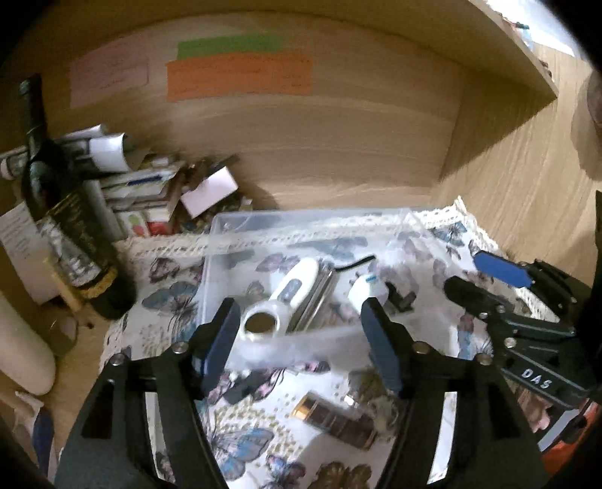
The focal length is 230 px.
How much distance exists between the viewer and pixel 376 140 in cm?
36.1

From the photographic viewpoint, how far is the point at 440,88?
304mm

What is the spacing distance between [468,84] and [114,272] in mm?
652

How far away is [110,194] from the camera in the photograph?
184 mm

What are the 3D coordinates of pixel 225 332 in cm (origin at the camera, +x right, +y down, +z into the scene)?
(-3.3, 3.8, 9.1)

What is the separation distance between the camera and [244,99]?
0.27m

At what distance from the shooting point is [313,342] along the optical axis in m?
0.16

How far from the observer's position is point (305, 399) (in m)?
0.17

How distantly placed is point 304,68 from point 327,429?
42.0 centimetres

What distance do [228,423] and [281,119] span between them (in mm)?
373

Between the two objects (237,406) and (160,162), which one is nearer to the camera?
(237,406)

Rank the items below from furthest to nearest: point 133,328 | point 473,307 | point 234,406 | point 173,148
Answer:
point 173,148
point 133,328
point 234,406
point 473,307

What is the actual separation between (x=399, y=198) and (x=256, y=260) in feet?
1.09

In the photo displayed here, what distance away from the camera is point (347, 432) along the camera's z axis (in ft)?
0.47

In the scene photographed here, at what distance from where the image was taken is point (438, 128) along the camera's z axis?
36.2cm

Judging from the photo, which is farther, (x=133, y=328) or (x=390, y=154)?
(x=390, y=154)

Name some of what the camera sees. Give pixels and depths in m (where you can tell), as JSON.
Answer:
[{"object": "butterfly-print cloth", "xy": [166, 301], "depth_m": 0.228}, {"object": "small black clip", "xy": [403, 299], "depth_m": 0.245}, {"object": "small white charger", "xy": [367, 288], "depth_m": 0.230}, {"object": "shiny brown cylinder", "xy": [335, 418], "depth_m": 0.159}, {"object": "dark wine bottle", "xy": [72, 222]}, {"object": "clear plastic box", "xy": [222, 226]}]

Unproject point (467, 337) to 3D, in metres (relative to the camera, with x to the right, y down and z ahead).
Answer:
(0.213, 0.121, 0.223)
